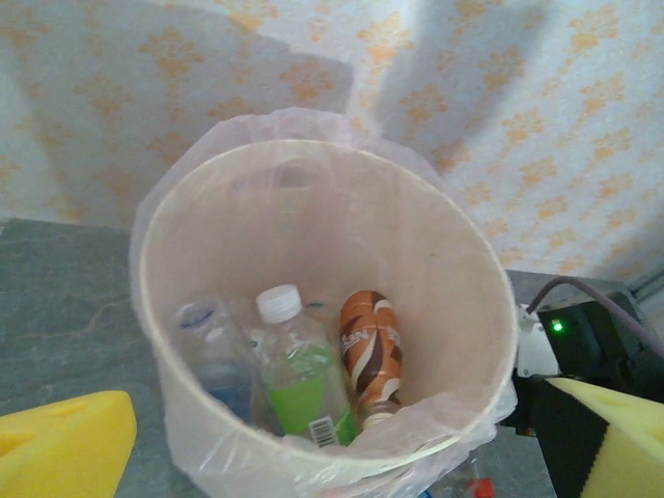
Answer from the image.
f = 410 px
Operator: The bin at (341, 228): nearer than 530 millimetres to the end effector's fingertips? (Y/N)
Robot: Y
Operator: How far should the hand move laterally to line up with the white-capped green-label bottle at (301, 379)?
Robot: 23 millimetres left
Operator: How far must the end effector move forward until its tips are level with the white-capped green-label bottle at (301, 379)?
Robot: 164 millimetres
